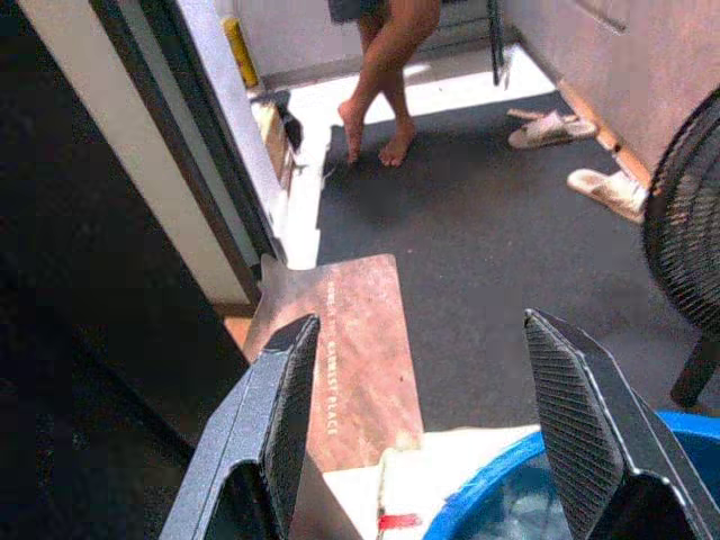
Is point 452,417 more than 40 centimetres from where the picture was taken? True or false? True.
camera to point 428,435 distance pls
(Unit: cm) 84.6 centimetres.
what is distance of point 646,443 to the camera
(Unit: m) 0.069 metres.
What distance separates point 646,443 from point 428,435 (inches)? 32.7 inches.
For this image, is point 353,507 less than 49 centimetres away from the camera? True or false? False.
